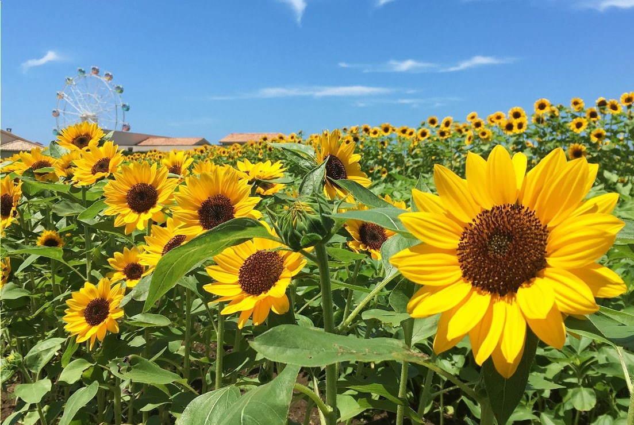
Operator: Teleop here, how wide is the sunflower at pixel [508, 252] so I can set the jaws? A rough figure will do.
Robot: around 6 inches
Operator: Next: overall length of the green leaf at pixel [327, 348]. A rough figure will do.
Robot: around 4 inches
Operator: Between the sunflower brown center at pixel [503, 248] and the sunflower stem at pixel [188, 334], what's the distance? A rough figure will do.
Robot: around 19 inches
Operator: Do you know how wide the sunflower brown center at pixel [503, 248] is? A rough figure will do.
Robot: around 2 inches
